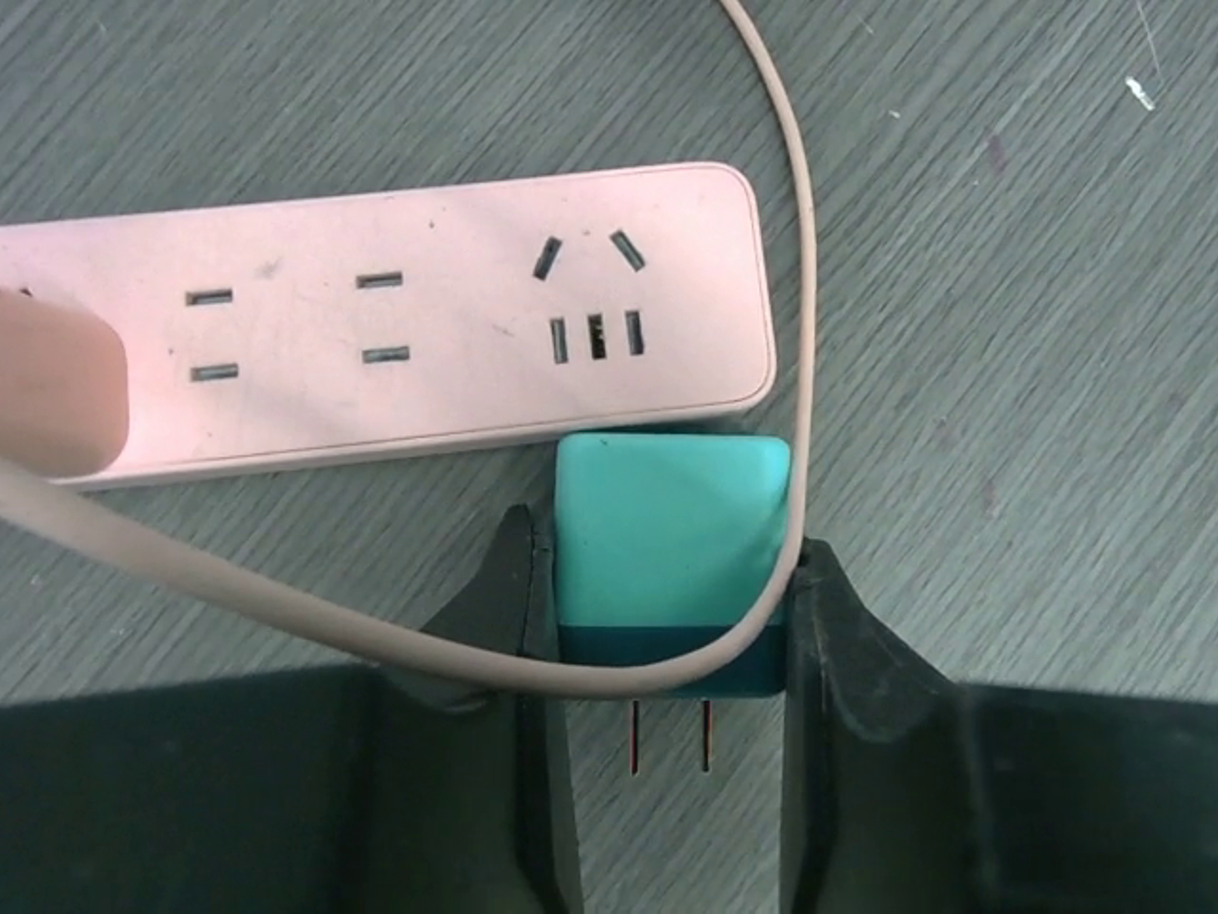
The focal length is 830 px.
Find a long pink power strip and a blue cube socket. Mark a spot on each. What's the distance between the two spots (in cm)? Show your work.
Long pink power strip: at (472, 315), depth ≈ 13.8 cm
Blue cube socket: at (668, 499), depth ≈ 13.6 cm
Offset in the image plane ≈ 4.5 cm
Depth offset = 13.8 - 13.6 = 0.2 cm
Straight-line distance = √(offset in the image plane² + depth offset²) = √(4.5² + 0.2²) = 4.5 cm
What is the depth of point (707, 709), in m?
0.155
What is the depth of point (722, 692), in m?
0.131
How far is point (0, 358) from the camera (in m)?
0.108
